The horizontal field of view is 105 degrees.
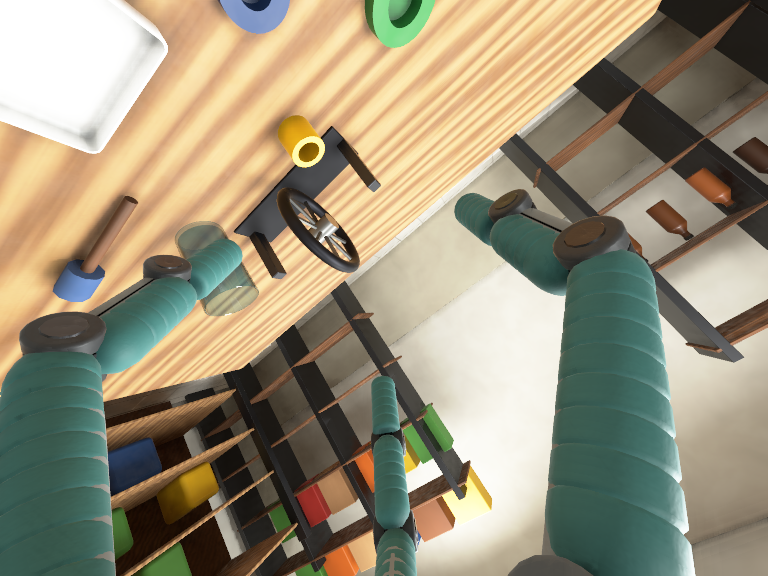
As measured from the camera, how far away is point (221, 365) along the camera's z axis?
1.135 m

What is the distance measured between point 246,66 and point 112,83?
0.462 ft

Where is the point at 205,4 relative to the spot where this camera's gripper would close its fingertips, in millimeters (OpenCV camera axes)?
(-169, -291, 134)

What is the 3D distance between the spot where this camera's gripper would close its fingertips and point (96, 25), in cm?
36.3

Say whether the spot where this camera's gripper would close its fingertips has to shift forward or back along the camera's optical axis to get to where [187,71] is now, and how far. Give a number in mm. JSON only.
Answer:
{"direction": "forward", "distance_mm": 170}

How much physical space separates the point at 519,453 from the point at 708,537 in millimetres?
1358

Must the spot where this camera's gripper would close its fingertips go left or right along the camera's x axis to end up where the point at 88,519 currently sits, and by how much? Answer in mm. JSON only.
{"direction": "left", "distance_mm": 37}

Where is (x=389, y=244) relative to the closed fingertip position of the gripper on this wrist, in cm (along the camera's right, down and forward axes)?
(7.2, -46.8, 299.1)

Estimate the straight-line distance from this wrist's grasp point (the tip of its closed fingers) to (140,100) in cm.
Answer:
37.9

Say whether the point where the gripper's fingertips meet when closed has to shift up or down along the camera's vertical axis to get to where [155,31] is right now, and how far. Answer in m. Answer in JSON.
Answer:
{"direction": "up", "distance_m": 0.244}

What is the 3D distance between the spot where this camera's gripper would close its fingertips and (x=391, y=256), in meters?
3.165

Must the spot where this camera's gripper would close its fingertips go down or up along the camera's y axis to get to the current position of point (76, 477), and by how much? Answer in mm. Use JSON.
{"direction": "down", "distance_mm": 32}

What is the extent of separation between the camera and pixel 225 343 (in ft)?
3.256

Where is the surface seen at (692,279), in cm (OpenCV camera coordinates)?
(247.8, -6.8, 236.7)

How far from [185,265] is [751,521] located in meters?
3.865

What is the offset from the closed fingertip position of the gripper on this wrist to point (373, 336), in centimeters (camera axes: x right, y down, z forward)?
(-8.6, 45.2, 259.3)

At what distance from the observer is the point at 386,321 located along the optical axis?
10.793ft

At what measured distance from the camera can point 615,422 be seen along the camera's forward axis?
1.68 inches

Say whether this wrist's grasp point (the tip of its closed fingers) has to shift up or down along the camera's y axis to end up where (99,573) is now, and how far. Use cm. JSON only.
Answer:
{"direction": "down", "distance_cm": 4.2}

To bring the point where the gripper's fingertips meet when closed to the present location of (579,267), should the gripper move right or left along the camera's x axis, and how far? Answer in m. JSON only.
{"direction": "right", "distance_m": 0.057}
